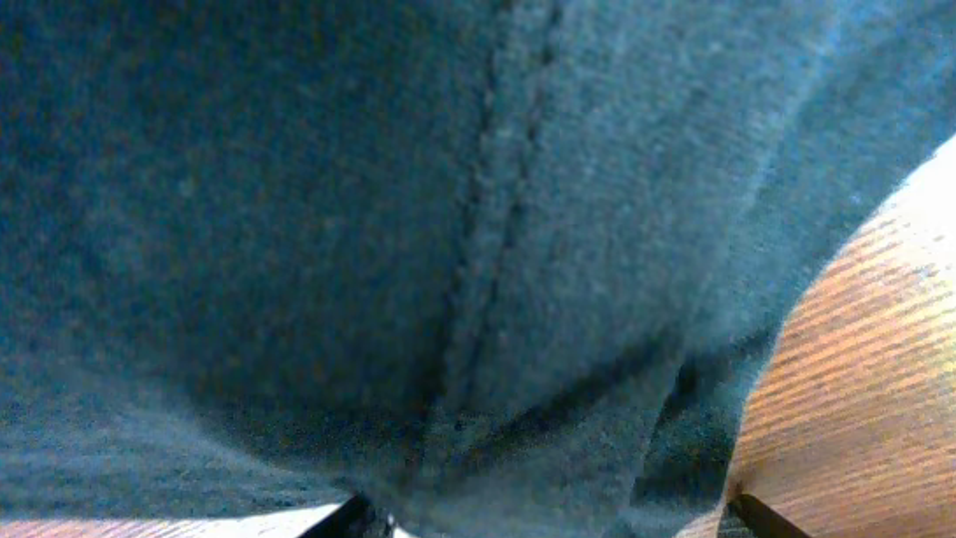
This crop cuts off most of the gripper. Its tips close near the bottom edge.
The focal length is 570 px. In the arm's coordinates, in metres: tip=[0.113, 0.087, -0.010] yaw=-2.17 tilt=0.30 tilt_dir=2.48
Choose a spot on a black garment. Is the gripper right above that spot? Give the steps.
Black garment: at (421, 239)
Going straight down, the gripper lands at: (553, 522)
Gap right in the picture ≈ -0.017 m
Gap up in the picture ≈ 0.051 m
Picture right, in the arm's axes = (cos(yaw), sin(yaw)) = (cos(-2.17), sin(-2.17)) = (-0.564, -0.826)
Picture up, in the arm's axes = (-sin(yaw), cos(yaw)) = (0.826, -0.564)
Move = gap right * picture right + gap up * picture up = -0.017 * (-0.564, -0.826) + 0.051 * (0.826, -0.564) = (0.052, -0.015) m
New position = tip + move = (0.113, 0.087) + (0.052, -0.015) = (0.165, 0.072) m
Length of the move = sqrt(0.052^2 + (-0.015)^2) = 0.054 m
Lined up (within 0.02 m)? 0.054 >= 0.02, so no
